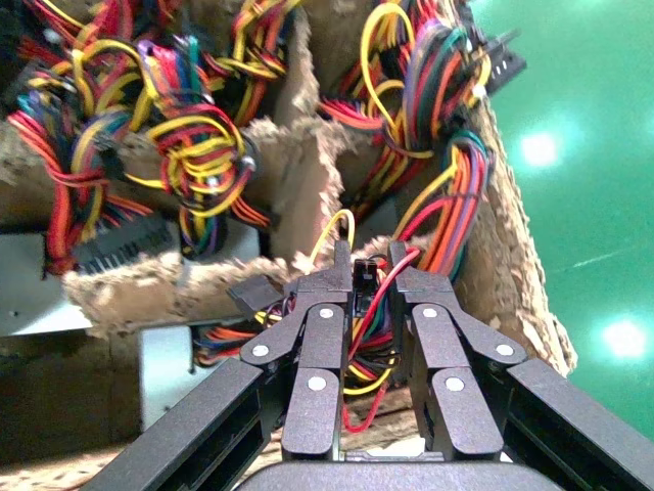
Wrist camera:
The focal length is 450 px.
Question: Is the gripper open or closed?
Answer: Partly open

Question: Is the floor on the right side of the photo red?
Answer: No, the floor there is green.

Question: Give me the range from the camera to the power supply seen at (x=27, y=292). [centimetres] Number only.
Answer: 27.8

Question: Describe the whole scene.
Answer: A dark grey robot gripper reaches down over a worn brown cardboard container split into compartments. Bundles of red, yellow, black and other coloured wires with dark connectors sit in the compartments, along with some silver metal surfaces. A shiny green floor reflecting bright lights is visible on the right.

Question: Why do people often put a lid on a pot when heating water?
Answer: A lid keeps heat and steam in, so the water boils faster.

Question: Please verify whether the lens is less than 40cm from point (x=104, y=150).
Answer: Yes.

